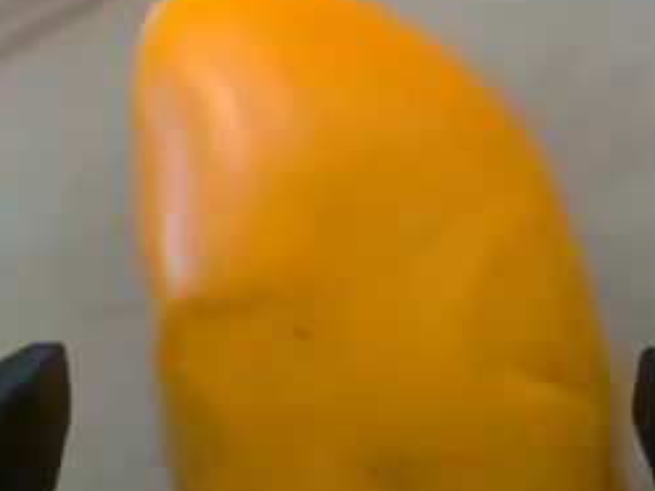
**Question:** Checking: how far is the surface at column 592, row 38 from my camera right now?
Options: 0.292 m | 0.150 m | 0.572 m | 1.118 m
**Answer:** 0.150 m

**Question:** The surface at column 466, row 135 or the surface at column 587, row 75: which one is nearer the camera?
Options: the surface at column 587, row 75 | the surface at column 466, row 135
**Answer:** the surface at column 466, row 135

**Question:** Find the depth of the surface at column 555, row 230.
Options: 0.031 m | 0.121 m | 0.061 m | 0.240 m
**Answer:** 0.121 m

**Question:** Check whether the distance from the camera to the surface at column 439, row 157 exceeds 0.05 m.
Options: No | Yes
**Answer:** Yes

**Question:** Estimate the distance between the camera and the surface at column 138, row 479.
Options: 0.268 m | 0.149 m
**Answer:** 0.149 m

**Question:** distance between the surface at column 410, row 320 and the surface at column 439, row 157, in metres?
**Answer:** 0.022 m

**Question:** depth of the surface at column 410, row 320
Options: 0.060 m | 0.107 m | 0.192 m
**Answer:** 0.107 m

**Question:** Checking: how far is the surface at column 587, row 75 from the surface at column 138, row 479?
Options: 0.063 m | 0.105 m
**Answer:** 0.105 m

